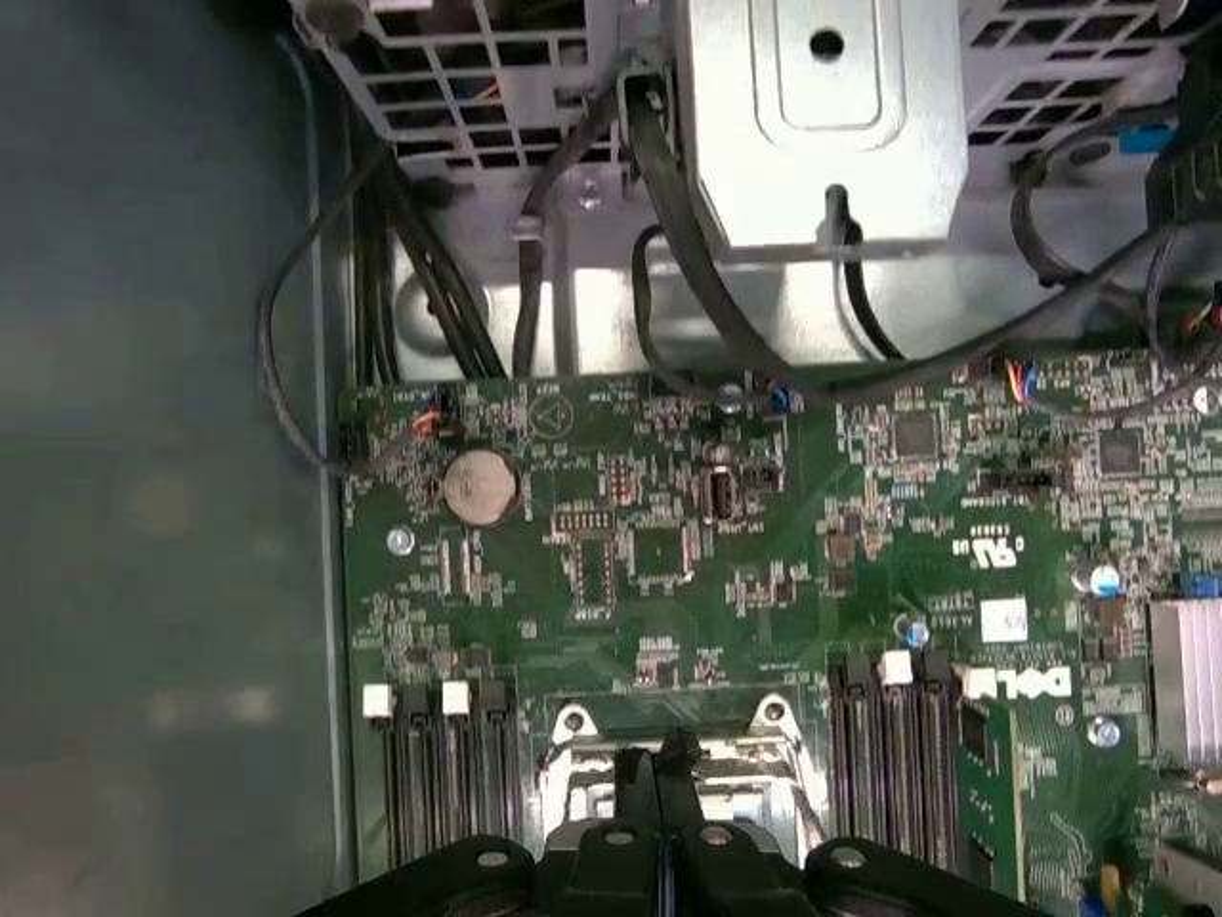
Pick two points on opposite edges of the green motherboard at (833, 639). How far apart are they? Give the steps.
Physical size ≈ 22.9 cm
Opposite edges: (350, 639), (1150, 639)
Size in pixels = 1150 − 350 = 800 px
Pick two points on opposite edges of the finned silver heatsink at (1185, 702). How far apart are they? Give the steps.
Physical size ≈ 4.6 cm
Opposite edges: (1185, 600), (1185, 765)
Size in pixels = 765 − 600 = 165 px
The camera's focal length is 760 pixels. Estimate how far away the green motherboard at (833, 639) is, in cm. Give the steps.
Depth = focal length × physical size ÷ size in pixels = 760 × 22.9 ÷ 800 = 21.8 cm
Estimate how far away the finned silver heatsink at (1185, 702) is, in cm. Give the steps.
Depth = focal length × physical size ÷ size in pixels = 760 × 4.6 ÷ 165 = 21.2 cm
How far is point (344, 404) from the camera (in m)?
0.215
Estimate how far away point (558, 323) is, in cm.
23.2
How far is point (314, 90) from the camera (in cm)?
20.9
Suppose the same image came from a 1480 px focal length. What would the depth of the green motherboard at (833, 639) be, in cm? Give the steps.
Depth = focal length × physical size ÷ size in pixels = 1480 × 22.9 ÷ 800 = 42.4 cm
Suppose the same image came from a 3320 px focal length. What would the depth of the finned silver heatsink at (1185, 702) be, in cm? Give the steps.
Depth = focal length × physical size ÷ size in pixels = 3320 × 4.6 ÷ 165 = 92.6 cm
